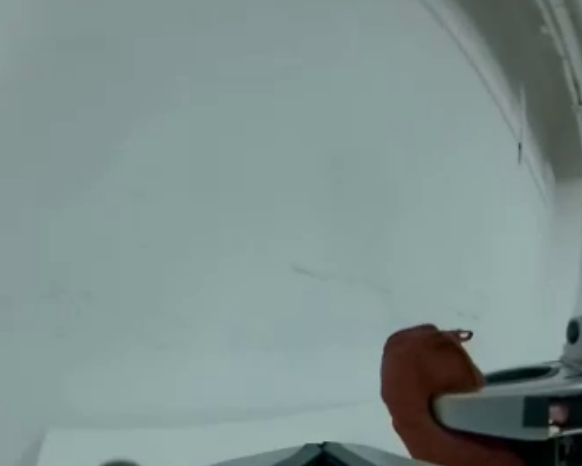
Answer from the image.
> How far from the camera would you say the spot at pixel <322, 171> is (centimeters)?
Approximately 59.4 cm.
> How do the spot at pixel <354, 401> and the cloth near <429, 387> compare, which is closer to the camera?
I'd say the cloth near <429, 387>.
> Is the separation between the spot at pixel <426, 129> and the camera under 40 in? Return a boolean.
True
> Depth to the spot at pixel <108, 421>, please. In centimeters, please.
Roughly 32.5 cm from the viewpoint.
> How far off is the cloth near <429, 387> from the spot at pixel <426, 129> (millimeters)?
I get 866 mm.
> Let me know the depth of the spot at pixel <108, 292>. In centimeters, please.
It's roughly 37.8 cm from the lens.
